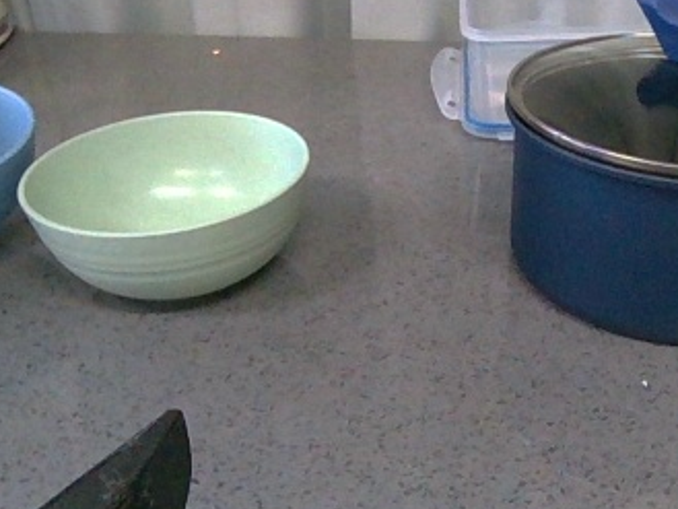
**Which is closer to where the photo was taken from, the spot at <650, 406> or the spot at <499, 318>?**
The spot at <650, 406>

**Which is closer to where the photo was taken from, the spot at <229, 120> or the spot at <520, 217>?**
The spot at <520, 217>

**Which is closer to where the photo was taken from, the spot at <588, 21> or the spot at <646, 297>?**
The spot at <646, 297>

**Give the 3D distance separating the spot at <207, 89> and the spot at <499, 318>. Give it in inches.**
14.8in

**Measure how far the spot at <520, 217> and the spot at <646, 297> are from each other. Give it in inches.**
3.0in

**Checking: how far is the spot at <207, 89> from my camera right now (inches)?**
26.3in

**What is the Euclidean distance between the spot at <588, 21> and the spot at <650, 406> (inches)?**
18.8in

